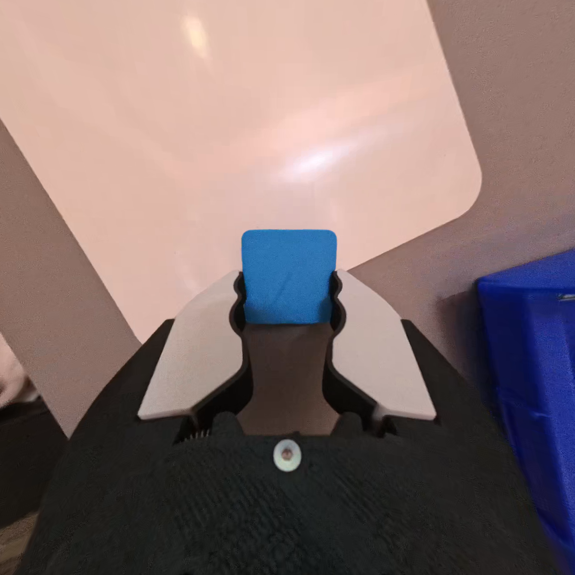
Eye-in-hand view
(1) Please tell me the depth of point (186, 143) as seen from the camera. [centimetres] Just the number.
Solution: 13.7
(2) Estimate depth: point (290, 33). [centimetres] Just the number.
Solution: 12.8
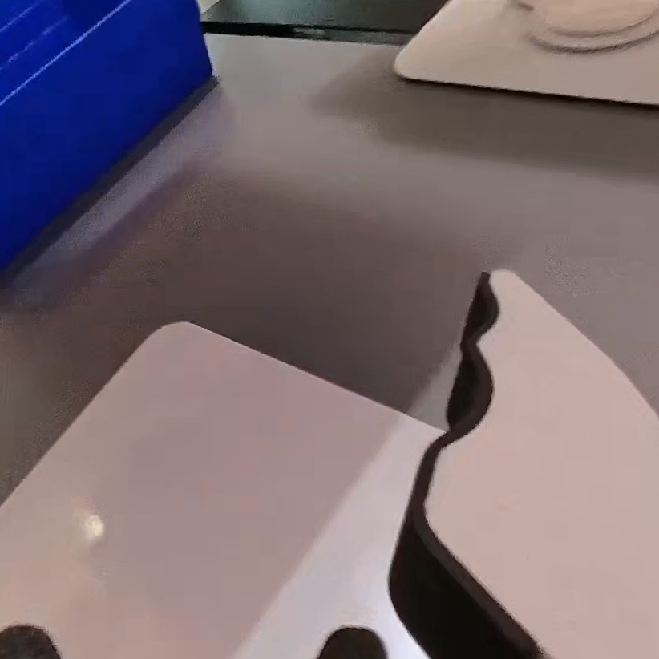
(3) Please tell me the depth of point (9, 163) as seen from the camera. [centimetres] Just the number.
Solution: 40.5
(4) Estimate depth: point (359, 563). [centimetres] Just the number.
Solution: 26.4
